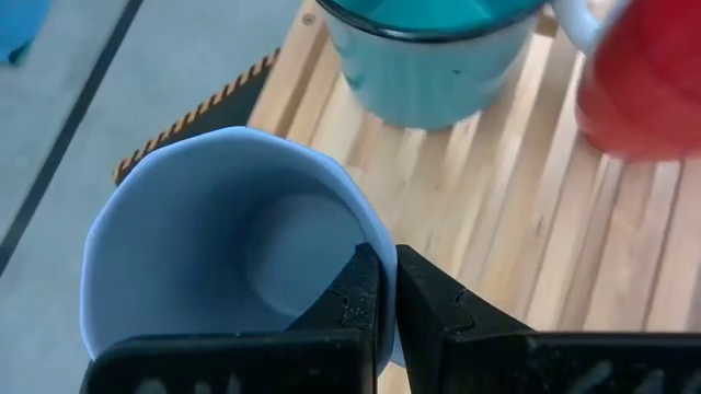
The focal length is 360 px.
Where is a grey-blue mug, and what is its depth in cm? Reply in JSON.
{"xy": [234, 220], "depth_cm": 13.7}
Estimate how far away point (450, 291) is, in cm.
7.4
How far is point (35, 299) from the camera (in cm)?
108.8
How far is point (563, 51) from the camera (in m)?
0.24
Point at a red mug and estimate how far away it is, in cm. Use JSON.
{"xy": [639, 93], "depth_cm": 14.6}
